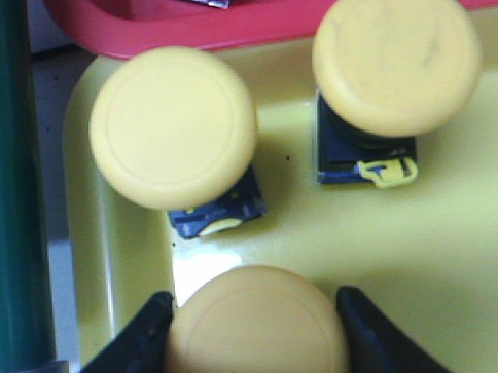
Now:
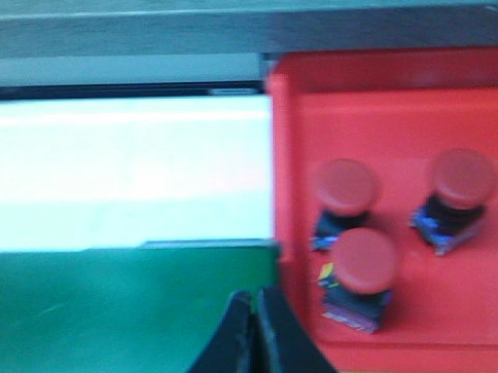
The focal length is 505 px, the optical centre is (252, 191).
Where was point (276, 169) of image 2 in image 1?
out of view
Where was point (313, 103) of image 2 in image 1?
out of view
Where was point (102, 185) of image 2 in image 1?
out of view
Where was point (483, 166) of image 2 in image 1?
out of view
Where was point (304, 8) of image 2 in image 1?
out of view
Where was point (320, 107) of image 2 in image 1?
out of view
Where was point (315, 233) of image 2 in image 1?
out of view
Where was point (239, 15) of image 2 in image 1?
out of view
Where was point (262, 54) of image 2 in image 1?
out of view
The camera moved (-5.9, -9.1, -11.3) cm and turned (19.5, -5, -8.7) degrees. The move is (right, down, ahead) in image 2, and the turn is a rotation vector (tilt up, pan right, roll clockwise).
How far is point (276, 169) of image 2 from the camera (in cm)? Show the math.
Same point in image 1: out of view, so can't triangulate
Depth by eye ≈ 36.2 cm
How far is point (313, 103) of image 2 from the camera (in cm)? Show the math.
Same point in image 1: out of view, so can't triangulate
Depth by eye ≈ 42.8 cm
